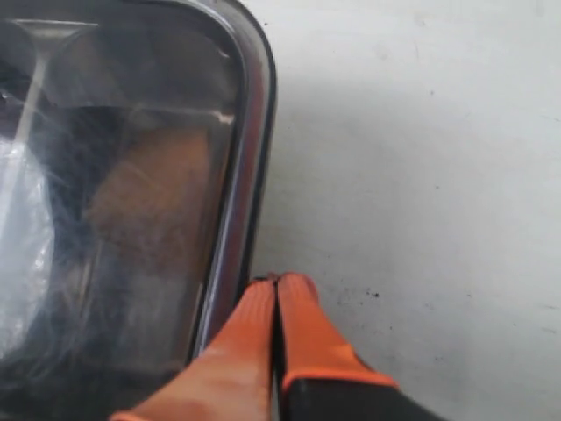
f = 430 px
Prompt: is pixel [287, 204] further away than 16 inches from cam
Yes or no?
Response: No.

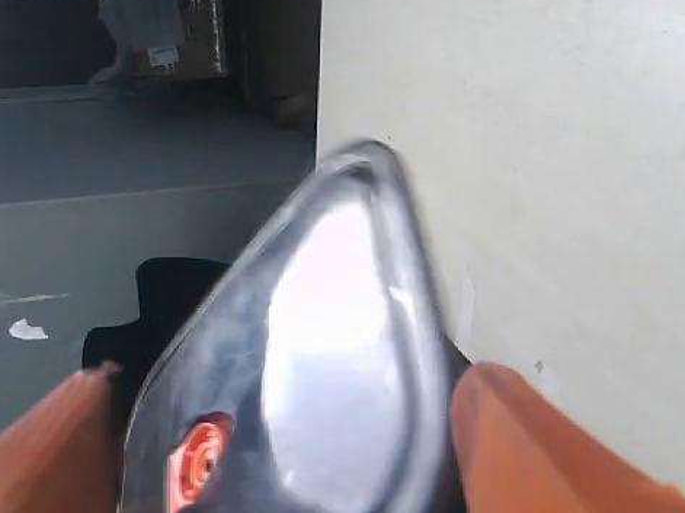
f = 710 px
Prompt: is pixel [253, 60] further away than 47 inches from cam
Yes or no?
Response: Yes.

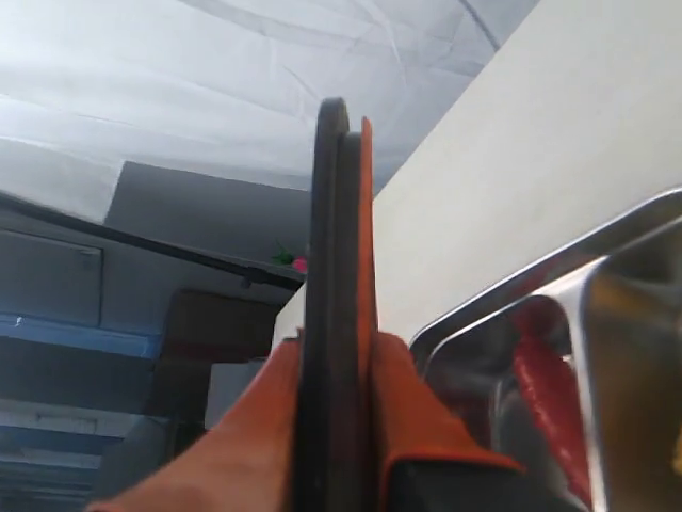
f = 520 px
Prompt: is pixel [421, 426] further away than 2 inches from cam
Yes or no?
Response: Yes.

